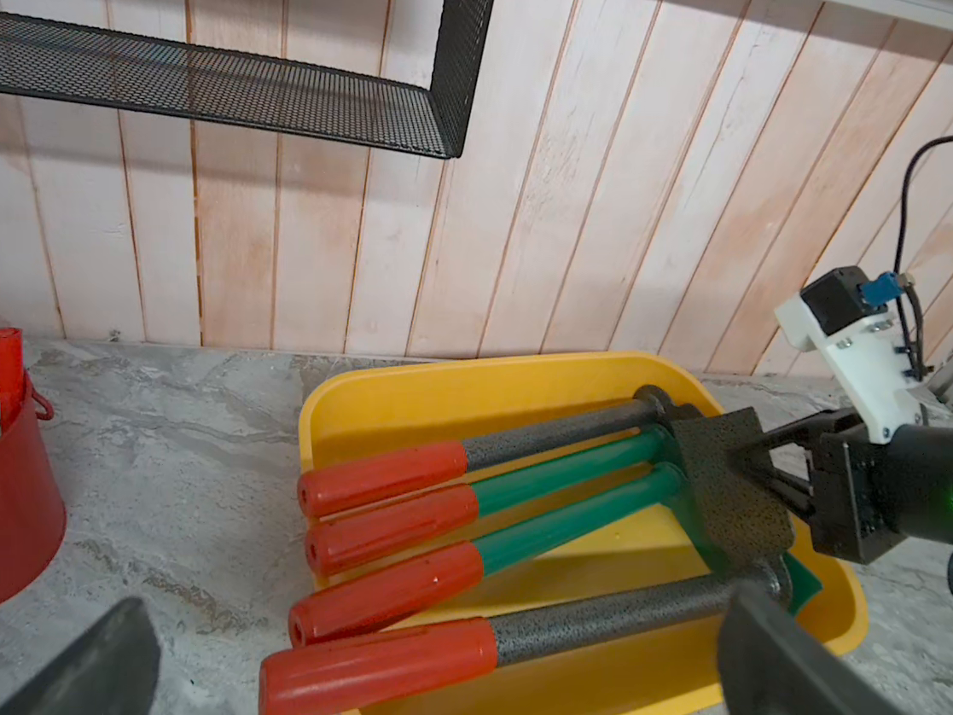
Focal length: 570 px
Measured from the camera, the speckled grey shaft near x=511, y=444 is 40.4 cm away.
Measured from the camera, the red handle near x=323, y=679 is 24.8 cm away.
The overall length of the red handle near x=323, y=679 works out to 11.1 cm.
